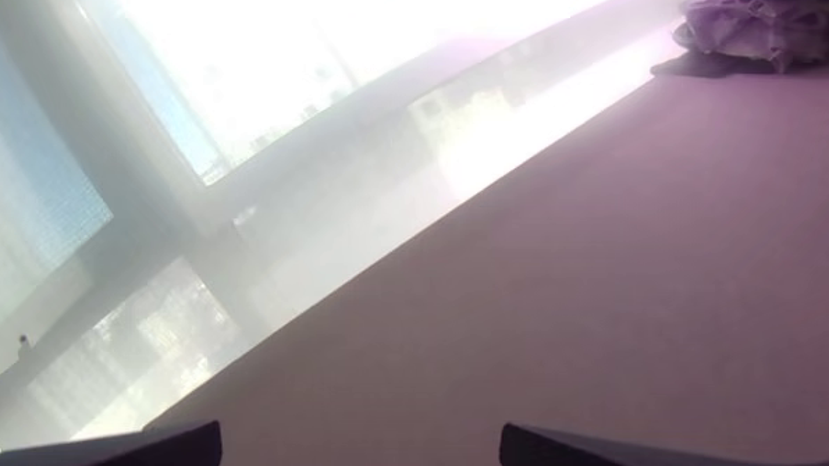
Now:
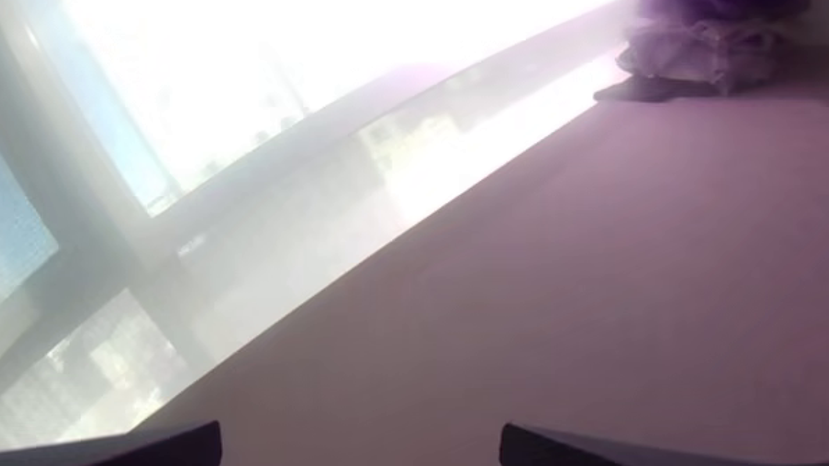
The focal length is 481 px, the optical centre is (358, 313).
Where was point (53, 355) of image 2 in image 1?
[101, 326]
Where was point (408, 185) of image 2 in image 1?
[462, 158]
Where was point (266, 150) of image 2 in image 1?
[319, 121]
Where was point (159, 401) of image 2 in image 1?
[206, 373]
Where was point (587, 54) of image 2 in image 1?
[640, 30]
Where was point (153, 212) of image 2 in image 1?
[208, 181]
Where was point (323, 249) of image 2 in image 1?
[377, 220]
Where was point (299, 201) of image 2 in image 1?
[353, 171]
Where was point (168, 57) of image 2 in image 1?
[219, 30]
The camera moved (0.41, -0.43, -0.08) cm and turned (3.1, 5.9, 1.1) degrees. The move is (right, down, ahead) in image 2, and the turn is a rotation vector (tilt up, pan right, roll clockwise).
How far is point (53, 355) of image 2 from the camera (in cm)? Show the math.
In image 1: (101, 326)
Lens distortion: too large to triangulate
Depth by eye ≈ 58.2 cm
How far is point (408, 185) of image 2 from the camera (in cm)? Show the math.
In image 1: (462, 158)
Lens distortion: too large to triangulate
Depth by eye ≈ 70.6 cm
